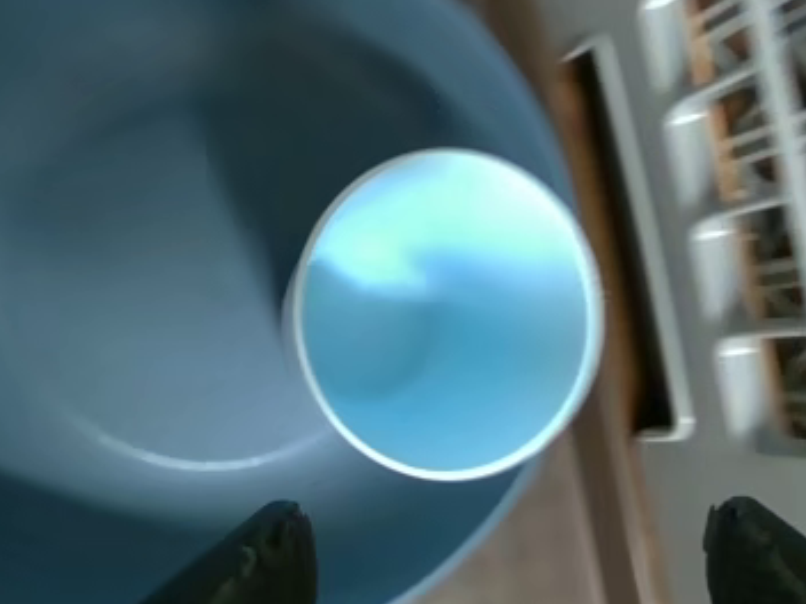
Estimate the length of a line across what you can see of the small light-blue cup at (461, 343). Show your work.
Physical size ≈ 7.7 cm
Endpoints: (373, 168), (521, 463)
Size in the image = √((521 − 373)² + (463 − 168)²) = 330 px
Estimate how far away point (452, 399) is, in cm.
21.2
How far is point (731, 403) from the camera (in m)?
0.247
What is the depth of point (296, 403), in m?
0.238
